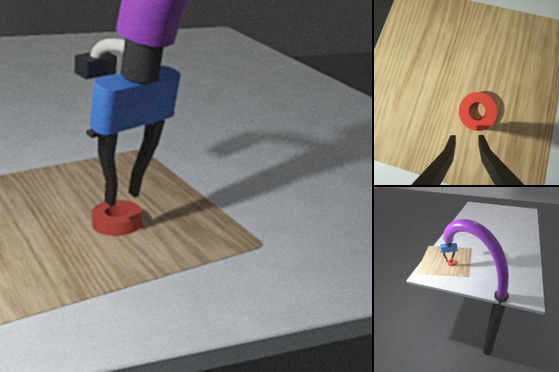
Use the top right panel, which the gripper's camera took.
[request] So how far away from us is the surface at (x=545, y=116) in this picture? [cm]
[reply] The surface at (x=545, y=116) is at a depth of 19.4cm.
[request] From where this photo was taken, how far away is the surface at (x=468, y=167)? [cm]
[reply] Measured from the camera, the surface at (x=468, y=167) is 18.6cm away.
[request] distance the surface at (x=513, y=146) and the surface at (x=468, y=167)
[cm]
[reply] The direct distance between the surface at (x=513, y=146) and the surface at (x=468, y=167) works out to 9.1cm.
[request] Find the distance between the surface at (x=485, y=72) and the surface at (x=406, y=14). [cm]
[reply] The surface at (x=406, y=14) lies at a distance from the surface at (x=485, y=72) of about 21.9cm.
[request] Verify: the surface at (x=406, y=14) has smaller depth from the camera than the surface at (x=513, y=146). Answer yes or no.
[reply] No.
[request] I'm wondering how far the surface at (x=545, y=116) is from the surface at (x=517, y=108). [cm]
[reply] Measured point to point, the surface at (x=517, y=108) and the surface at (x=545, y=116) are 5.3cm apart.
